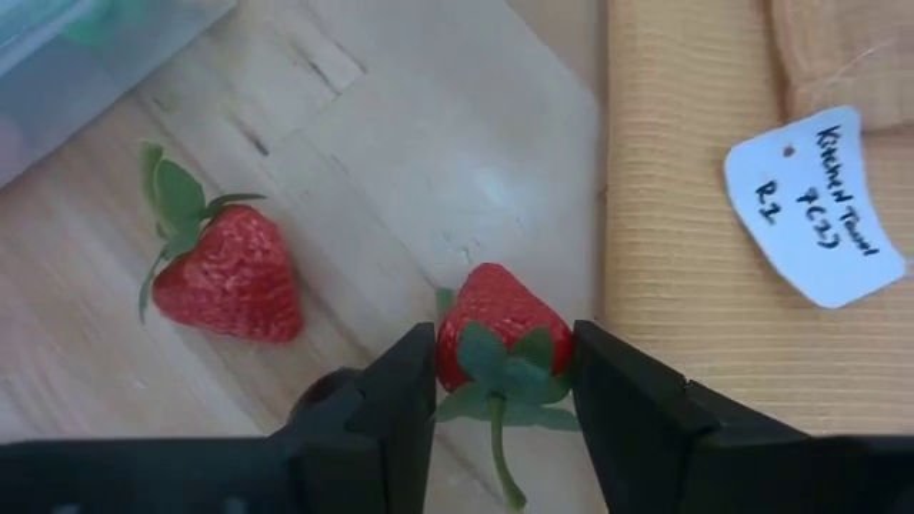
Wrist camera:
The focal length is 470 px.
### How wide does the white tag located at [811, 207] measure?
~3cm.

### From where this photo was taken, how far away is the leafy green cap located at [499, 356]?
~10cm.

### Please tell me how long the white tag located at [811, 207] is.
~5cm.

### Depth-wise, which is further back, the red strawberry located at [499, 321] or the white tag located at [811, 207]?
The white tag.

